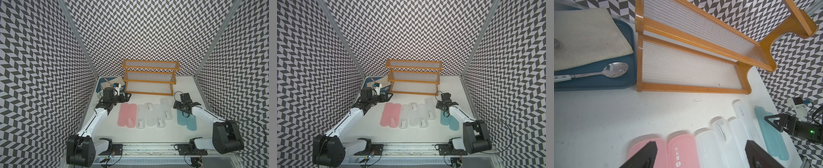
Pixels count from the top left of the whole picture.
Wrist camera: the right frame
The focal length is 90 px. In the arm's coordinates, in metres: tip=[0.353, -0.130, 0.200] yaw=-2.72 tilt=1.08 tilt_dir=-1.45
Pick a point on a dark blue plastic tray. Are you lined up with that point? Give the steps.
Dark blue plastic tray: at (597, 85)
Spot straight below the gripper: (661, 146)
Offset right in the image: about -0.162 m
Offset up in the image: about 0.112 m
Image right, in the arm's axes = (cos(yaw), sin(yaw)) = (cos(-2.72), sin(-2.72)) = (-0.912, -0.409)
Image up, in the arm's axes = (-sin(yaw), cos(yaw)) = (0.409, -0.912)
Move = offset right * image right + offset up * image up = -0.162 * (-0.912, -0.409) + 0.112 * (0.409, -0.912) = (0.194, -0.036) m
New position = tip + move = (0.353, -0.130) + (0.194, -0.036) = (0.547, -0.166) m
Distance to move = sqrt(0.194^2 + (-0.036)^2) = 0.197 m
Lined up (within 0.02 m)? 0.197 >= 0.02, so no
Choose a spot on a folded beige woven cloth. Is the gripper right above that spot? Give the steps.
Folded beige woven cloth: at (587, 38)
Spot straight below the gripper: (661, 146)
Offset right in the image: about -0.217 m
Offset up in the image: about 0.215 m
Image right, in the arm's axes = (cos(yaw), sin(yaw)) = (cos(-2.72), sin(-2.72)) = (-0.912, -0.409)
Image up, in the arm's axes = (-sin(yaw), cos(yaw)) = (0.409, -0.912)
Move = offset right * image right + offset up * image up = -0.217 * (-0.912, -0.409) + 0.215 * (0.409, -0.912) = (0.286, -0.107) m
New position = tip + move = (0.353, -0.130) + (0.286, -0.107) = (0.639, -0.237) m
Distance to move = sqrt(0.286^2 + (-0.107)^2) = 0.305 m
Lined up (within 0.02 m)? 0.305 >= 0.02, so no
